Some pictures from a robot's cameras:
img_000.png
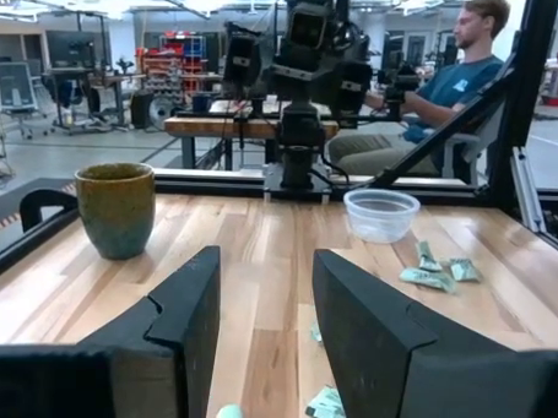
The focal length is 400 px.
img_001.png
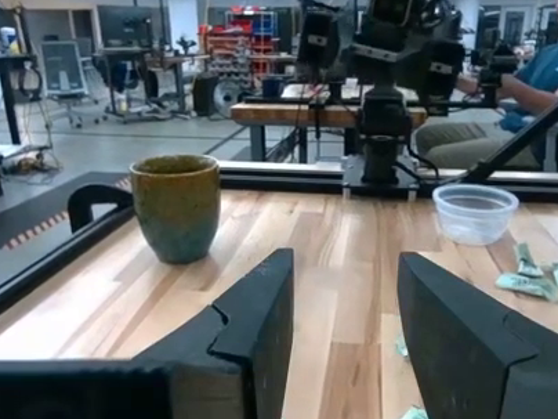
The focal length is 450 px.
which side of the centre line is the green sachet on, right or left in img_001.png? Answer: Right.
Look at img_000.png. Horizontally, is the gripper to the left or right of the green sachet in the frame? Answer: Left.
